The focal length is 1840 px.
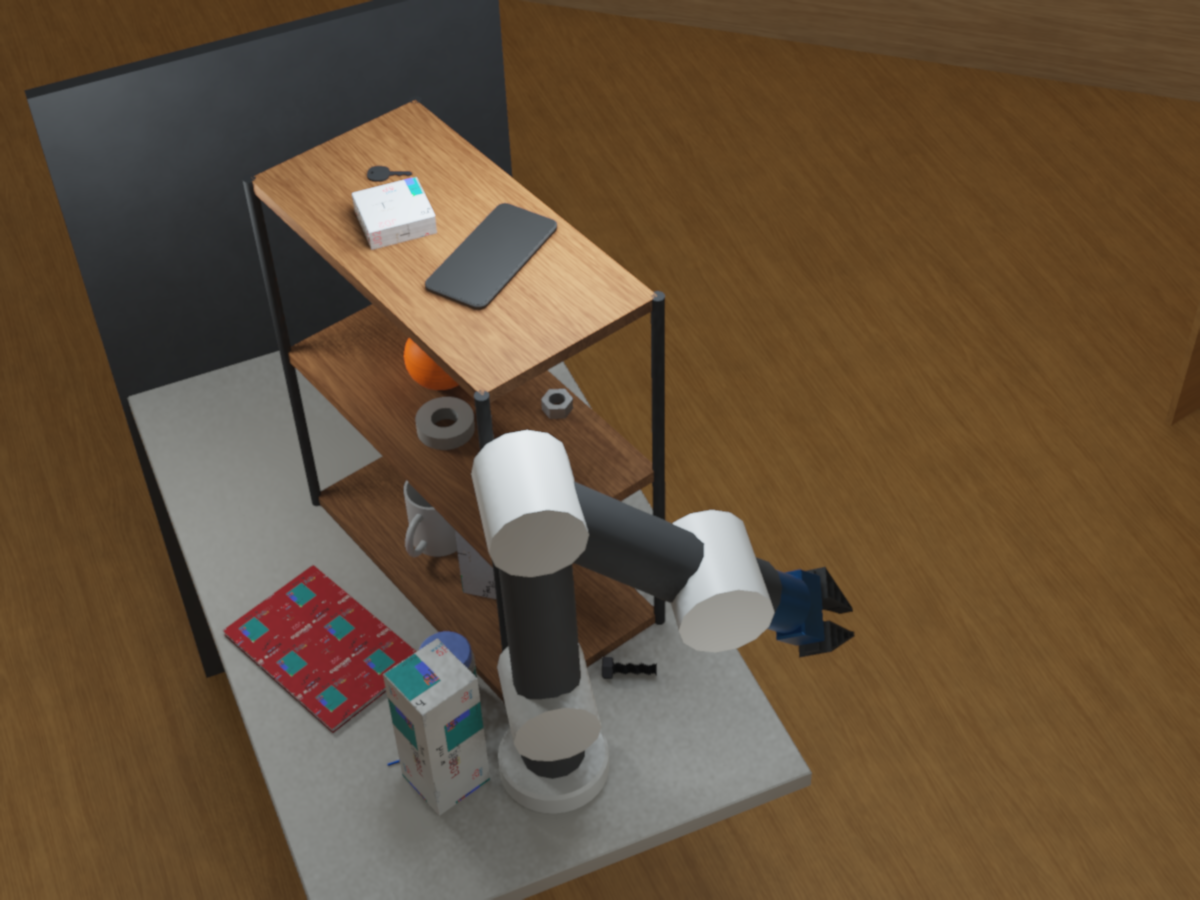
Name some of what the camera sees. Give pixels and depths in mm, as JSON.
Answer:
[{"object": "book", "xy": [320, 647], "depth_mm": 2281}]

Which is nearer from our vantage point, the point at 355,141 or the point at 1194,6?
the point at 355,141

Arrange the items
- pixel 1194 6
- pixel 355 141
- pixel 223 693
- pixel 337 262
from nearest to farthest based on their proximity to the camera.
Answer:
pixel 337 262
pixel 355 141
pixel 223 693
pixel 1194 6

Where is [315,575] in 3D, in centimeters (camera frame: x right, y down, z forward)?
(-36.5, 16.1, 236.0)

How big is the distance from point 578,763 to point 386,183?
69.3 centimetres

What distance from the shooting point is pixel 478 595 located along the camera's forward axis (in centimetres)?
232.0

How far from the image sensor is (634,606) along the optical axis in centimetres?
230.3

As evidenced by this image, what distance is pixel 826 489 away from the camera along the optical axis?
3.34m

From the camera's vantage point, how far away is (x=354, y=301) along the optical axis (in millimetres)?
2654

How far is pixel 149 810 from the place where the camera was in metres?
2.92

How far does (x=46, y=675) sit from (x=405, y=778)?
3.867 ft

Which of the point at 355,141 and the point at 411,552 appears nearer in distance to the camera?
the point at 355,141

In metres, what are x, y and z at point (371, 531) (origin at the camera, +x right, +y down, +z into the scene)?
(-0.298, 0.106, 2.399)

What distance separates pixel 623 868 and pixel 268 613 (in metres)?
0.81

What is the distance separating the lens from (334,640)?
7.506 ft

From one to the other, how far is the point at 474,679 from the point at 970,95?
256.0cm

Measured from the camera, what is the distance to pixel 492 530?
1766 mm

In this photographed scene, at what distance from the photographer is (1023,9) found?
4.06 meters
